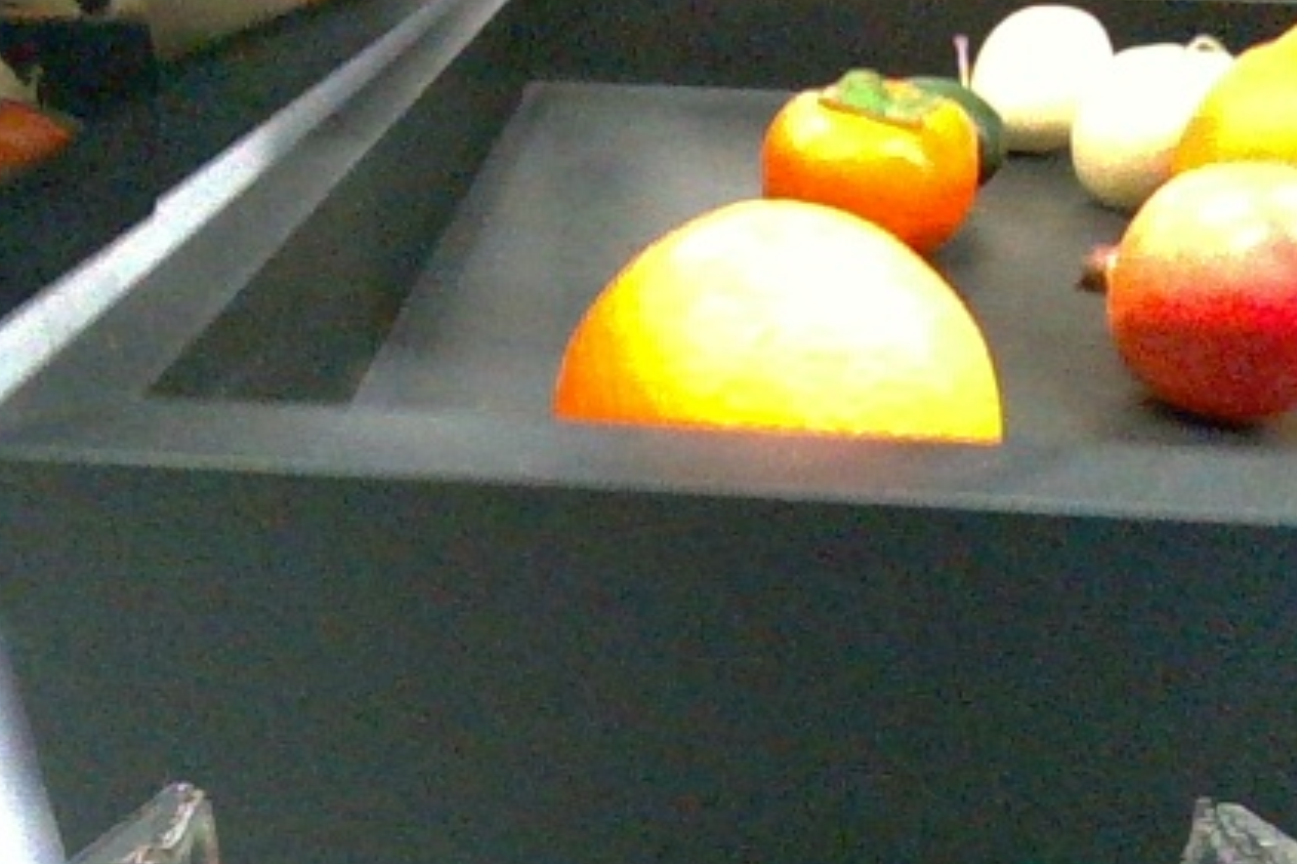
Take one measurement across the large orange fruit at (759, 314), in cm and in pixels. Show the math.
Real size ≈ 8.2 cm
Endpoints: (593, 306), (976, 326)
Apparent size = √((976 − 593)² + (326 − 306)²) = 384 px
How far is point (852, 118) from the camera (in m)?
0.466
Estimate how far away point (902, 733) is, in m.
0.200
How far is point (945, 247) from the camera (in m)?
0.504
